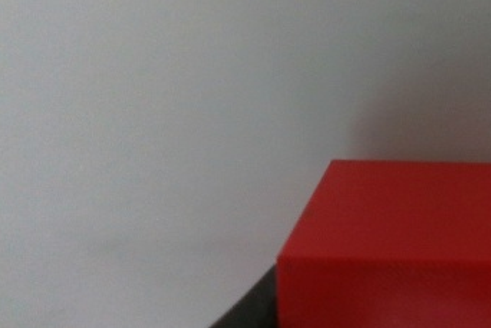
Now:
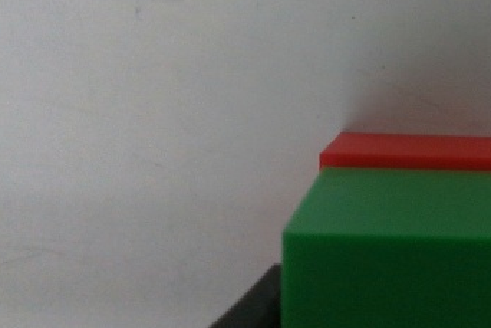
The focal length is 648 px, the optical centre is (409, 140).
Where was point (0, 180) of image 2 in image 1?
out of view
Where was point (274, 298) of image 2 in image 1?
on the gripper
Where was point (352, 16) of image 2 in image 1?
out of view
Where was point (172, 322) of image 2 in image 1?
out of view
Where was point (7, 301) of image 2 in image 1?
out of view
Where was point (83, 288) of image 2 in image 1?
out of view
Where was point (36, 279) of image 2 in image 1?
out of view
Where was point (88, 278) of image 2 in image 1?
out of view
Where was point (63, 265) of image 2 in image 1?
out of view
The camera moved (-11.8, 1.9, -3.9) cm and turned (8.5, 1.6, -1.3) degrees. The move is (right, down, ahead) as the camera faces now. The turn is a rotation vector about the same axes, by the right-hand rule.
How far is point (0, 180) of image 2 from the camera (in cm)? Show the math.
Match in image 1: out of view, so can't triangulate
Depth ≈ 18.6 cm
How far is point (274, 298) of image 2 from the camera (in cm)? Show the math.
Match in image 1: it moves with the camera, so can't triangulate
Depth ≈ 10.3 cm
